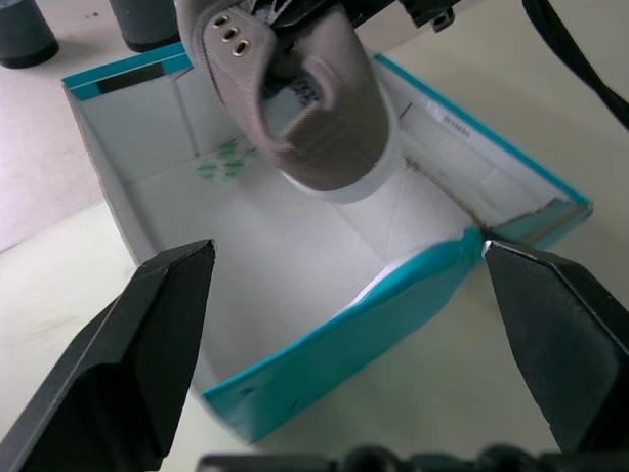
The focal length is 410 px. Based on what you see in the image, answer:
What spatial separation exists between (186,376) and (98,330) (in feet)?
0.072

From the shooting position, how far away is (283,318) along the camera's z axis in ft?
0.773

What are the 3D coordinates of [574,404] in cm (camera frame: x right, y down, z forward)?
(4.5, 2.9, 6.8)

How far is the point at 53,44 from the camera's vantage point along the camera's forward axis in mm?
437

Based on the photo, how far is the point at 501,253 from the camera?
96 mm

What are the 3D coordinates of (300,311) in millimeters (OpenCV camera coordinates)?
(-8, 45, 239)

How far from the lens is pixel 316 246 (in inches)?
10.58

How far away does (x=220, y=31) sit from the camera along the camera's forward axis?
0.153 m

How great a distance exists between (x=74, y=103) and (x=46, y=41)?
0.838ft

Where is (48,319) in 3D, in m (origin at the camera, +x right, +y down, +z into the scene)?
(-0.160, 0.051, 0.242)

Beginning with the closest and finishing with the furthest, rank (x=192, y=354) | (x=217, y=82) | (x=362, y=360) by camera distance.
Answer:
1. (x=192, y=354)
2. (x=217, y=82)
3. (x=362, y=360)

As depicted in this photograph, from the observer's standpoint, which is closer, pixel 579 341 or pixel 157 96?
pixel 579 341

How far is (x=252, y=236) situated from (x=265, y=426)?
4.98 inches

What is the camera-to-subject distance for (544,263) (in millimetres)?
79

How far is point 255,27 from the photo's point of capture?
0.146m

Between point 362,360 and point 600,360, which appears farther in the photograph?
point 362,360

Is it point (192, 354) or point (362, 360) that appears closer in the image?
point (192, 354)

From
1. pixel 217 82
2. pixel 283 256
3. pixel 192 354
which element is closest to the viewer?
pixel 192 354

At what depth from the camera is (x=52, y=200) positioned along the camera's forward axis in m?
0.306

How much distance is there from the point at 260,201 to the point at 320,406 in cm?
15.0

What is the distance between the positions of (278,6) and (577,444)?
154 millimetres

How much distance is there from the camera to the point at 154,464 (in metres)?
0.070

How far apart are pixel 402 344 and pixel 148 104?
0.226 m
